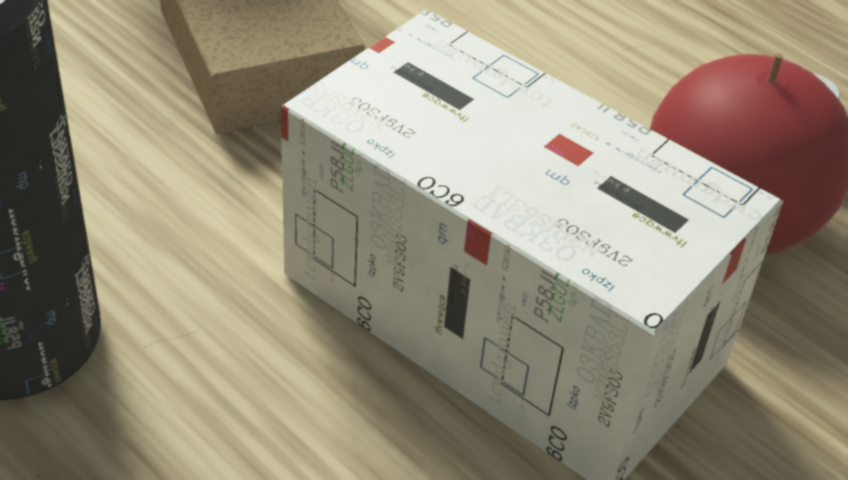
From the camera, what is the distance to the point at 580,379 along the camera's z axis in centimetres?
36.5

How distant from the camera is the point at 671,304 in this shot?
0.342m

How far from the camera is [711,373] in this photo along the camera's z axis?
41.2 centimetres

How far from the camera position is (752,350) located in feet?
1.407

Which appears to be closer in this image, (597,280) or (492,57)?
(597,280)

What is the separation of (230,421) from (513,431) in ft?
0.276

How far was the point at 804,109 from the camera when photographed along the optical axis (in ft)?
1.376

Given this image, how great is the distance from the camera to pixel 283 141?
398mm

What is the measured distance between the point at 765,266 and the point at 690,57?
11.5 centimetres

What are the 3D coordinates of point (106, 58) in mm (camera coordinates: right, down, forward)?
(-121, -69, 513)

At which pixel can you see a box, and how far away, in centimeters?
[520, 240], 35.5 centimeters

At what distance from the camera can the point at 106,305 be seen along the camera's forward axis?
1.397 ft

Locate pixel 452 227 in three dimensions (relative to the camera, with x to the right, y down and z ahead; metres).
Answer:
(0.008, -0.003, 0.366)

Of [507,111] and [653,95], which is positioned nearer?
[507,111]

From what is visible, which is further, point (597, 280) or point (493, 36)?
point (493, 36)

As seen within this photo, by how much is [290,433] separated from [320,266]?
0.183 feet

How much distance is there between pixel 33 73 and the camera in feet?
1.072

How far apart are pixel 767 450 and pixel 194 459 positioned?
16.9cm
